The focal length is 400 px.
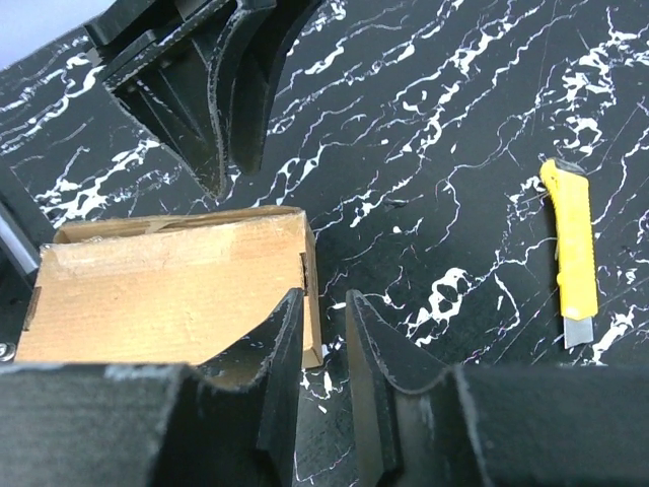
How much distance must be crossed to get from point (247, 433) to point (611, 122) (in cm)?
40.1

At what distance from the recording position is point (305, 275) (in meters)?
0.243

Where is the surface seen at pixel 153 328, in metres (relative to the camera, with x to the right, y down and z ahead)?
(-0.105, 0.048, 0.237)

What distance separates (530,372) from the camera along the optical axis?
34 mm

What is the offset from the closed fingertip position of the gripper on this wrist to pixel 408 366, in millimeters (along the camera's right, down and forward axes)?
(17, 4, -71)

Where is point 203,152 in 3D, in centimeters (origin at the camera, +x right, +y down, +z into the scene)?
(-7.0, -5.3, 22.2)

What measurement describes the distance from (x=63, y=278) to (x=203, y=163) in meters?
0.127

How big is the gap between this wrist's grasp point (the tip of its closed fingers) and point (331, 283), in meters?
0.146

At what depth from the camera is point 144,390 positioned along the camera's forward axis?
3.6 centimetres

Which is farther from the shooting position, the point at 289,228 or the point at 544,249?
the point at 544,249

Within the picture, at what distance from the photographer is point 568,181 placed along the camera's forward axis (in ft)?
0.983

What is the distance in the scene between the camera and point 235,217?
27.6 cm

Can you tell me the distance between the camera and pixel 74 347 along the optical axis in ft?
0.773

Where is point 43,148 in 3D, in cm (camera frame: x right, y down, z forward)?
(-28.5, -9.9, 39.1)

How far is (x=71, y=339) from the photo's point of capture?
238mm

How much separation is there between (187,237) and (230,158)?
6.3cm

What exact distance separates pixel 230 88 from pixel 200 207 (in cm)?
16.5

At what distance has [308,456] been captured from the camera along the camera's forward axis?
243 mm

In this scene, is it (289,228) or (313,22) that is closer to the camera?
(289,228)

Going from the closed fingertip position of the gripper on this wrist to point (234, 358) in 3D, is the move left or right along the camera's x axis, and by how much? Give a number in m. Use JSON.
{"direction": "left", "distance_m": 0.018}

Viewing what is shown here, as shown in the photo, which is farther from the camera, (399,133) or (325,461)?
(399,133)

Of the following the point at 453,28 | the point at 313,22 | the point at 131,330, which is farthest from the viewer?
the point at 313,22

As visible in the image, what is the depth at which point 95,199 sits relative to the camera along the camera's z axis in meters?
0.355

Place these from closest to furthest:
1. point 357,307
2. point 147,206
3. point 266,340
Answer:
point 266,340 < point 357,307 < point 147,206

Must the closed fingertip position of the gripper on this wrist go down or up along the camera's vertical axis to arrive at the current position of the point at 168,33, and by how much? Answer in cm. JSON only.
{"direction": "up", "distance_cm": 11.8}

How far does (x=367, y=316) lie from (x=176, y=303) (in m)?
0.166

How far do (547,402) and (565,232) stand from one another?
0.294 metres
